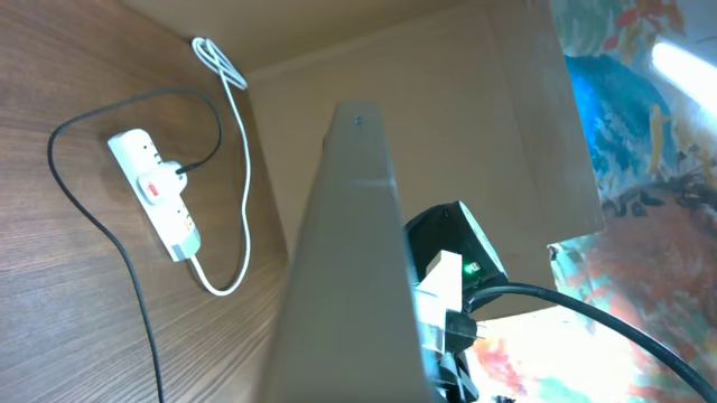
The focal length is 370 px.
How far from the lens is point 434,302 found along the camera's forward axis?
0.145 m

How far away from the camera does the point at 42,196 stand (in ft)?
1.277

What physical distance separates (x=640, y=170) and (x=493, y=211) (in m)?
1.804

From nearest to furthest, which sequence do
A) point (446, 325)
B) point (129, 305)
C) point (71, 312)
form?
point (446, 325)
point (71, 312)
point (129, 305)

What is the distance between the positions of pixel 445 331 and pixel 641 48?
2.590 metres

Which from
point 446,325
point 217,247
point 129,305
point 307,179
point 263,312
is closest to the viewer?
point 446,325

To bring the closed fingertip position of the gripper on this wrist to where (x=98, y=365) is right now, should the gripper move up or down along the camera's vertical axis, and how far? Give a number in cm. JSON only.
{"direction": "down", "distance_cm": 15.1}

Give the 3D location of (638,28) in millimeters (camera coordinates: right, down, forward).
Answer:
(1552, -969, 2000)

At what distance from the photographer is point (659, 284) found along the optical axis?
214.5 centimetres

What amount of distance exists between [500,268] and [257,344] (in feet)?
2.044

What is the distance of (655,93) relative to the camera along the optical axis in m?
2.029

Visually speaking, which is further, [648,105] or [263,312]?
[648,105]

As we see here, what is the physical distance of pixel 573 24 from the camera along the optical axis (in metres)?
2.057

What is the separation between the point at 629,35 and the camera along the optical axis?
6.597 ft

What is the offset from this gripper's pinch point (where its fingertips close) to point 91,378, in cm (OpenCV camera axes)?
(-29.3, 16.0, 29.9)

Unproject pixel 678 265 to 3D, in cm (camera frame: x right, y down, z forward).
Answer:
(187.8, 37.3, 211.4)

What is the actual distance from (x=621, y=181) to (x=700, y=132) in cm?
46.9

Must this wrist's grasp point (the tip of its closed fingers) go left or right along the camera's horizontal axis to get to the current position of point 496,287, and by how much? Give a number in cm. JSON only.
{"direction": "right", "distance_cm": 9.1}

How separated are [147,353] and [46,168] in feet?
0.840

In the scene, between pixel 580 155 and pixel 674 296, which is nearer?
pixel 580 155

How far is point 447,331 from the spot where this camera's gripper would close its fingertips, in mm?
63

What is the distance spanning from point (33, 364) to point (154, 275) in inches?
6.94

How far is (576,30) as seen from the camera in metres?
2.056

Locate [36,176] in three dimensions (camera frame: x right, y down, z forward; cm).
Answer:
(-35.0, -2.8, 38.9)

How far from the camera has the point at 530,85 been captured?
82.5 cm

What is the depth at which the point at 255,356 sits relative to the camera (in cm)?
71.2
